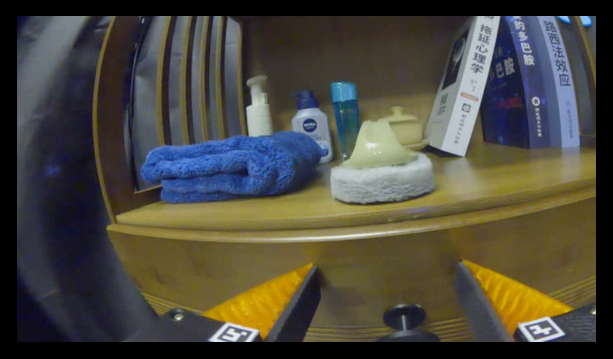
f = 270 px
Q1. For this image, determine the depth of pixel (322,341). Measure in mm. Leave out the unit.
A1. 158

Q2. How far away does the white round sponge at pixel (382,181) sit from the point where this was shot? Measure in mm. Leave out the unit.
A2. 159

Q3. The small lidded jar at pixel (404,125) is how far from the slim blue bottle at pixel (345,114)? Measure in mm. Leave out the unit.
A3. 94

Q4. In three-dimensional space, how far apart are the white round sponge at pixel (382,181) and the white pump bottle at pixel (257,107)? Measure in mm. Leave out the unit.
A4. 346

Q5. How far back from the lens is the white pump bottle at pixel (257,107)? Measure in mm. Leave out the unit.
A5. 445

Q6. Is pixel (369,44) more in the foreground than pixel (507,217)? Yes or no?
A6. no

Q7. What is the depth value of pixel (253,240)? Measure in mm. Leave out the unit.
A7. 158

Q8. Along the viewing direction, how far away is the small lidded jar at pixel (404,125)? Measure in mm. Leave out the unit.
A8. 354

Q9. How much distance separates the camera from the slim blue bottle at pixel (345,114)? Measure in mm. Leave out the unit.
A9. 398

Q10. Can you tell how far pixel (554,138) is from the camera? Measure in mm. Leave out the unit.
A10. 222

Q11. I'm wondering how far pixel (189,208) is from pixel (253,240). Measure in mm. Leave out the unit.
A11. 107

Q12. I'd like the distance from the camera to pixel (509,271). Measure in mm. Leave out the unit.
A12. 117

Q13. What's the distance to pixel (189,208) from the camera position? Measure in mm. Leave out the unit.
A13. 232

